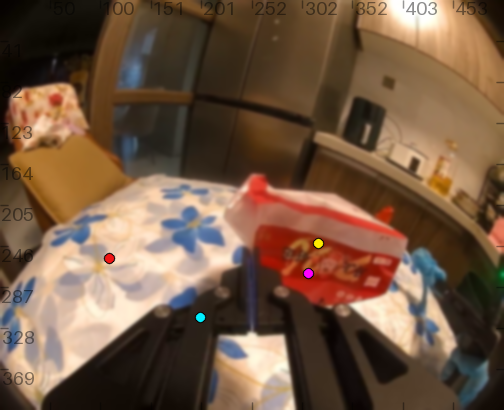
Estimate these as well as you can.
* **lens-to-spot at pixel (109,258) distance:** 17.8 cm
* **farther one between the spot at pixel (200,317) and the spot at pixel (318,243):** the spot at pixel (318,243)
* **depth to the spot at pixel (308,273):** 13.3 cm
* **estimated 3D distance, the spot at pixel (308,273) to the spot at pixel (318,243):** 2.6 cm
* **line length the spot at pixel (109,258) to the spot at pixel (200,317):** 18.9 cm
